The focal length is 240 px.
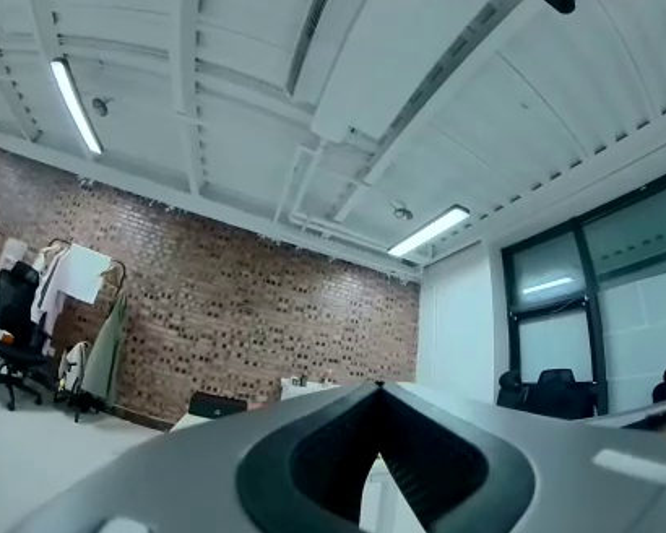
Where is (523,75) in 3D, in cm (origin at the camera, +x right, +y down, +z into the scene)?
(121.5, -130.7, 107.3)

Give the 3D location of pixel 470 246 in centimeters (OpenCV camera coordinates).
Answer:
(173.6, -26.5, 279.2)

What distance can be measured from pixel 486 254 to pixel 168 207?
387.1 cm

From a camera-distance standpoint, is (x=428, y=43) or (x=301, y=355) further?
(x=301, y=355)

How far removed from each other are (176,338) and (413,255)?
304.1 cm

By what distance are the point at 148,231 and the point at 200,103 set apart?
1.581 metres

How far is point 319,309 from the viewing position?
3.021 metres

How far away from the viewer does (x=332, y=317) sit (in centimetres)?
304.4

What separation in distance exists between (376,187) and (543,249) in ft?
6.558

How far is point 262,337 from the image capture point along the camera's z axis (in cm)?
270.4

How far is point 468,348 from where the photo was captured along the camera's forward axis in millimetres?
2396

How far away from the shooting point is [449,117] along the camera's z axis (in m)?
1.576

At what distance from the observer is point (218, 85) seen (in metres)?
1.697

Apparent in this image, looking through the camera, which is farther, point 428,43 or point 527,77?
point 527,77

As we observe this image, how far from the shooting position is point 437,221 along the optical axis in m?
2.140

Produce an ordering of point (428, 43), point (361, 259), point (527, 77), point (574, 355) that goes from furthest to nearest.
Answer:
point (361, 259)
point (574, 355)
point (527, 77)
point (428, 43)

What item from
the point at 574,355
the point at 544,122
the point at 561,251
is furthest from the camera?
the point at 561,251

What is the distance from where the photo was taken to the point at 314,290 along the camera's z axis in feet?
10.091

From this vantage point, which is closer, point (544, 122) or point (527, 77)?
point (527, 77)

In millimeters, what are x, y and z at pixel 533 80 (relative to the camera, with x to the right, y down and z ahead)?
(1299, -1293, 1069)

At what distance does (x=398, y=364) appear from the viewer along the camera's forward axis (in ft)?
10.268

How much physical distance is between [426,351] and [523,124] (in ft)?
9.404

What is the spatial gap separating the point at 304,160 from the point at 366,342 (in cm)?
229.1
